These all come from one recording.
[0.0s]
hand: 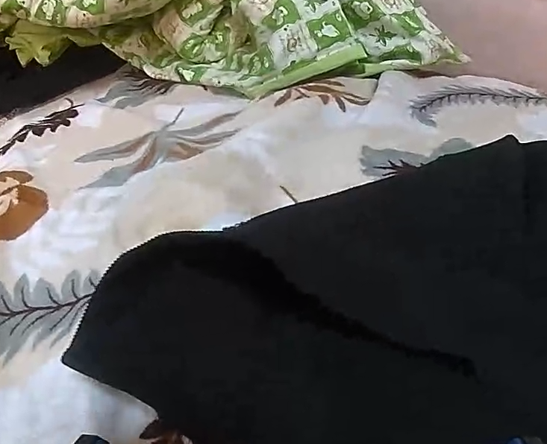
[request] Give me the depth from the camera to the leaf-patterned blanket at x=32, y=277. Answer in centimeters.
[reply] 26.7 centimetres
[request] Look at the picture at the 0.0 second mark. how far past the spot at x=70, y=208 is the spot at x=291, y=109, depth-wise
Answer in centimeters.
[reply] 7.6 centimetres
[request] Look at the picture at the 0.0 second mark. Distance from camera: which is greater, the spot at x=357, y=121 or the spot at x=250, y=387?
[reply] the spot at x=357, y=121
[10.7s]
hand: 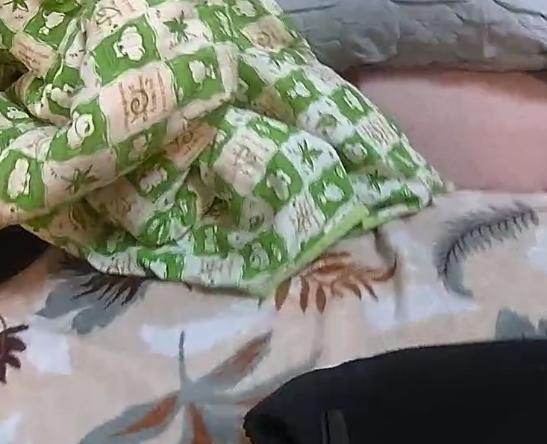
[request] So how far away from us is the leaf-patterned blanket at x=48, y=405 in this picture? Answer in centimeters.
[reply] 27.2 centimetres
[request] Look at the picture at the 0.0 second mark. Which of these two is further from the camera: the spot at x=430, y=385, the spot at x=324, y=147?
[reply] the spot at x=324, y=147
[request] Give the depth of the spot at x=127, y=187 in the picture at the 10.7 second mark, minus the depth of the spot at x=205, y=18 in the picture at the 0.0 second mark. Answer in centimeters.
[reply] -11.0 centimetres
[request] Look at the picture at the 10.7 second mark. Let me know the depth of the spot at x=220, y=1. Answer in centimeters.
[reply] 34.6 centimetres
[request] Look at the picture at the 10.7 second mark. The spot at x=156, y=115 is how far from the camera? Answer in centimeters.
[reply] 29.4 centimetres
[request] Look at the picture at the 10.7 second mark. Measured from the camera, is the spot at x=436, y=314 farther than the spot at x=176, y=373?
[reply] yes
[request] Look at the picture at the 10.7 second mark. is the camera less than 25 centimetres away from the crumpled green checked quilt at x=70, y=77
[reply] no
